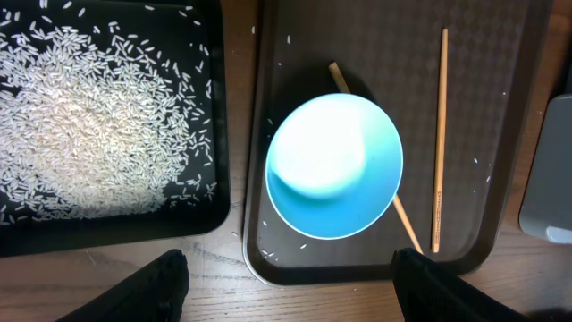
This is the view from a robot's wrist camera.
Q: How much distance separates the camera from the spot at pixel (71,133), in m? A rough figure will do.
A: About 0.22 m.
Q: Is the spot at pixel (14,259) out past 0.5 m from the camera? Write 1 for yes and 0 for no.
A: 0
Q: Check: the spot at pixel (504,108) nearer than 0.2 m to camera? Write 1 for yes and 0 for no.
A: 0
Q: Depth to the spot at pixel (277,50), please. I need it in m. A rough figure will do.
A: 0.25 m from the camera.
